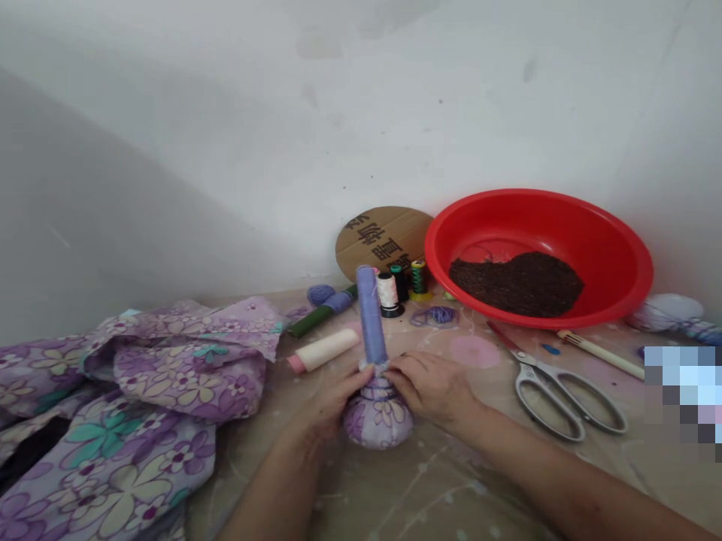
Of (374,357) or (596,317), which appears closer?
(374,357)

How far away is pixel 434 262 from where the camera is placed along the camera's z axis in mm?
440

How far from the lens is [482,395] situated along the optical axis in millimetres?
320

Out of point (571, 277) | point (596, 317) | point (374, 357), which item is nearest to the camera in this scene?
point (374, 357)

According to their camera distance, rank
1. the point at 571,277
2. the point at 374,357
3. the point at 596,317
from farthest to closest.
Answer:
the point at 571,277 > the point at 596,317 > the point at 374,357

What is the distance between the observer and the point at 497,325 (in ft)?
1.432

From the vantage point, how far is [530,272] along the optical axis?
1.667ft

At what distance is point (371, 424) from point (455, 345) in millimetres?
229

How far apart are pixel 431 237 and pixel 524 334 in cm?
29.3

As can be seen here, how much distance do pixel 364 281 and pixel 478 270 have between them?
1.136 ft

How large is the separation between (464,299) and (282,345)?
0.373 m

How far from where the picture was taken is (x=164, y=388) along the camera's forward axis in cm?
28.8

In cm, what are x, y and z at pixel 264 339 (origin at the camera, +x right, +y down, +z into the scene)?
(-16.6, 16.1, 42.5)

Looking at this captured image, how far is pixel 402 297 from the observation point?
1.886ft

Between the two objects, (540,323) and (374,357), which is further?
(540,323)

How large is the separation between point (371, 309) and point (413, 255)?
313mm

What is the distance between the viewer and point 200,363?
1.025 feet

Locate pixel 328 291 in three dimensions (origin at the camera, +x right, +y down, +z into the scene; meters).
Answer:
(-0.079, 0.069, 0.592)

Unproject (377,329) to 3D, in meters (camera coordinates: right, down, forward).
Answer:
(0.023, 0.103, 0.311)

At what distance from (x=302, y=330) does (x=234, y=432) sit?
0.676 feet

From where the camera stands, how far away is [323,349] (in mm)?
400

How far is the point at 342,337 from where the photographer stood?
420 mm

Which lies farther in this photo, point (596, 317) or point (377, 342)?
point (596, 317)
